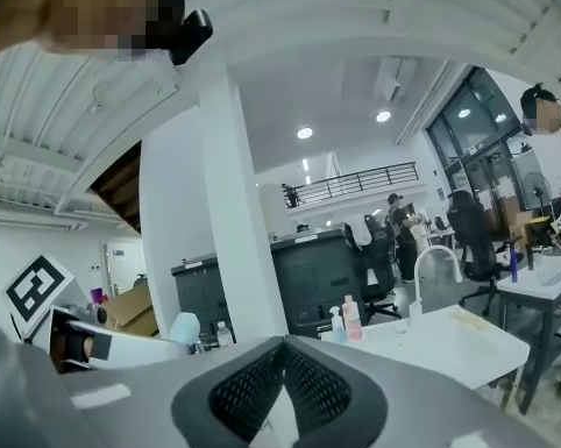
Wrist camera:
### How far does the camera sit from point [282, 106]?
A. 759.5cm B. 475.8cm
B

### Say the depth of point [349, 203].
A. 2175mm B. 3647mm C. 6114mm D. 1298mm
C

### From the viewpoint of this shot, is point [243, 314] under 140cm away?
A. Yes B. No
A

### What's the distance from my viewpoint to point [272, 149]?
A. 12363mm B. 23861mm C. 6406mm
C

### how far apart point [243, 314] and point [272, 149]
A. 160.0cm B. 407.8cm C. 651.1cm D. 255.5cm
C

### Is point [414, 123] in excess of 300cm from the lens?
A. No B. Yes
B

